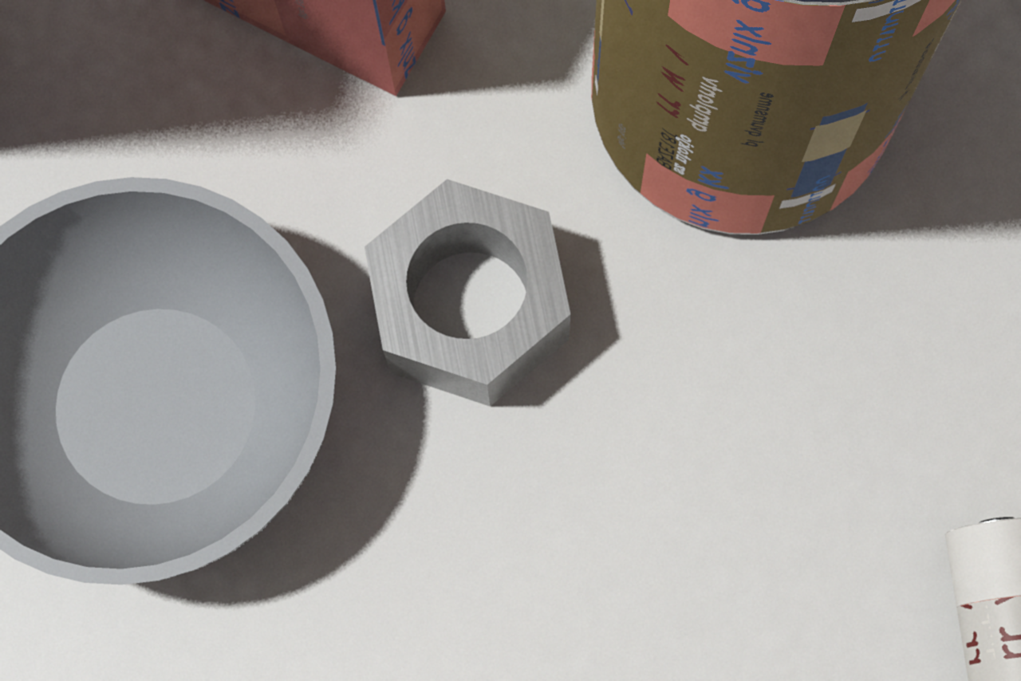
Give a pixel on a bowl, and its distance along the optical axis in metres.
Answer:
[152, 379], 0.379 metres

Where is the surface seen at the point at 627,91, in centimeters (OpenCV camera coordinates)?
(2.2, -4.8, 34.6)

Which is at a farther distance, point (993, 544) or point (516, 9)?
point (516, 9)

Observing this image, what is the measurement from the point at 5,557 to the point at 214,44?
121 mm

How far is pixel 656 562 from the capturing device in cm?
37.2

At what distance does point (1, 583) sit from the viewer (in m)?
0.373

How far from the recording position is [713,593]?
14.56 inches

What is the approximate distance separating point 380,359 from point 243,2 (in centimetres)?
8.3

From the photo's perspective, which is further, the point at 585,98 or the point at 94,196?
the point at 585,98

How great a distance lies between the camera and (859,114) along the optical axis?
326mm

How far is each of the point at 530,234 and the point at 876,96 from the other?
3.16 inches

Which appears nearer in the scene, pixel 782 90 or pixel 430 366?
pixel 782 90

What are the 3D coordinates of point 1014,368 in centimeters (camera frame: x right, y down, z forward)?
(10.6, 0.6, 38.1)

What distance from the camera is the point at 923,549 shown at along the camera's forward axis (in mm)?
371

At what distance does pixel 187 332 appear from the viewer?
382 millimetres

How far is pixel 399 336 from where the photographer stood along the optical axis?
14.32 inches

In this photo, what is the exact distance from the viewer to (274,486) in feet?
1.178

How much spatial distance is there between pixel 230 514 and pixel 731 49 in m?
0.141
